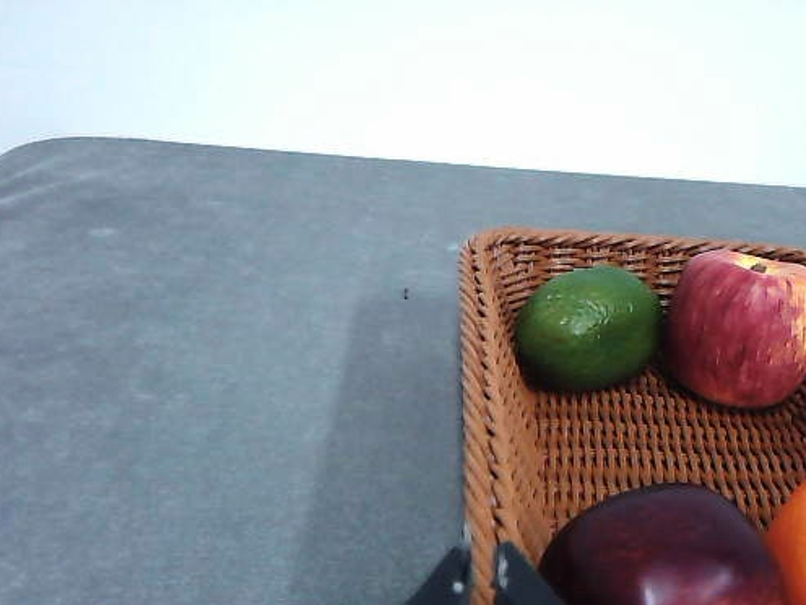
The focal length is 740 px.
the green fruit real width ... 71 millimeters.
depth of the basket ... 256 millimeters.
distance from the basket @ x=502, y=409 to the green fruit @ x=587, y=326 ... 94 millimeters.
